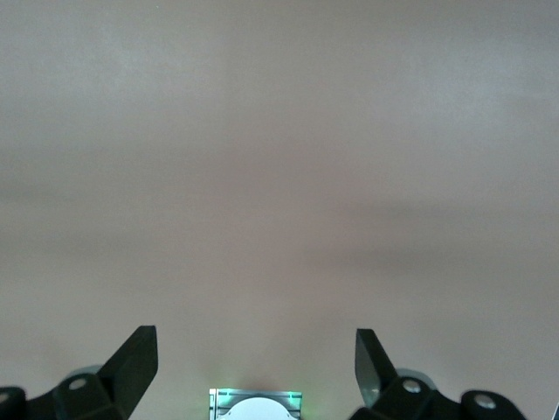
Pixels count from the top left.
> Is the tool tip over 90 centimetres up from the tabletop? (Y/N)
N
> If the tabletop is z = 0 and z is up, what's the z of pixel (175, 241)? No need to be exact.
Its height is 0 centimetres.
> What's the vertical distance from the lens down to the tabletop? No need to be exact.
The camera is at 58 centimetres.
